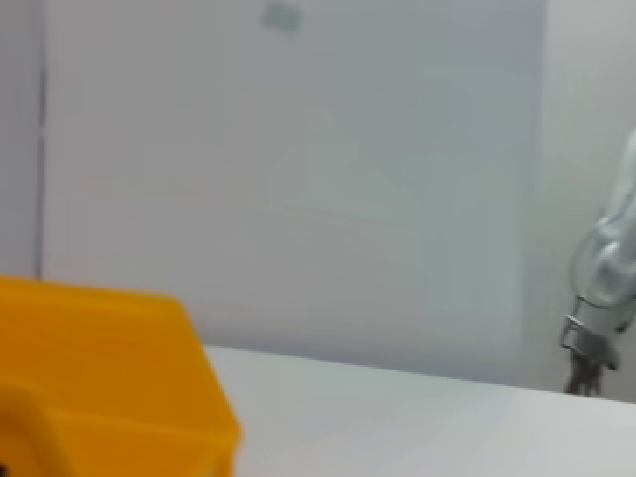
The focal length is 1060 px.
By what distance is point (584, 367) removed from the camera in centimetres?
207.5

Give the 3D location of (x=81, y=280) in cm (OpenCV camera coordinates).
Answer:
(-20.0, 3.5, 89.9)

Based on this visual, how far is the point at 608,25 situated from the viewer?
2.46 m

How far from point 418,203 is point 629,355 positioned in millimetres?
1870

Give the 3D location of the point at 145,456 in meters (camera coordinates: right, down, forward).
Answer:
(-0.080, 0.101, 0.500)

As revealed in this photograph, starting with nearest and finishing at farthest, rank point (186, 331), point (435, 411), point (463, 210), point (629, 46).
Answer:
1. point (186, 331)
2. point (435, 411)
3. point (463, 210)
4. point (629, 46)

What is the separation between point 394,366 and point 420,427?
16.2 centimetres

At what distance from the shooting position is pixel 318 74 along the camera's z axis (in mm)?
840

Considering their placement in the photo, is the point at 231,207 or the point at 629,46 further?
the point at 629,46

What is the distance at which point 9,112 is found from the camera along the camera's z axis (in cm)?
83.5

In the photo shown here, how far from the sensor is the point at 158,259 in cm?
88.6

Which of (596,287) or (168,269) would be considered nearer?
(168,269)

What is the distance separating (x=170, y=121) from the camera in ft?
2.84

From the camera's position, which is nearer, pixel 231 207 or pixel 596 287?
pixel 231 207

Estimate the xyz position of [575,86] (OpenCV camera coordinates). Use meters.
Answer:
(0.604, -0.358, 2.500)

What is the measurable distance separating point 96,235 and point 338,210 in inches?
8.11

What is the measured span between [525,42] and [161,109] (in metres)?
0.29

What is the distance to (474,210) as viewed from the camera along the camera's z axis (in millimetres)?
834

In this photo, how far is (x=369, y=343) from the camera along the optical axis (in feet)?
2.84

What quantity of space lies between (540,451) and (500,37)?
0.32m

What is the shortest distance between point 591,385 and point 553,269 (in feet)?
1.70

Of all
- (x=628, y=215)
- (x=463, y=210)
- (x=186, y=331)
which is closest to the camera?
(x=186, y=331)

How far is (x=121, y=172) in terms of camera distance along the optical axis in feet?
2.89
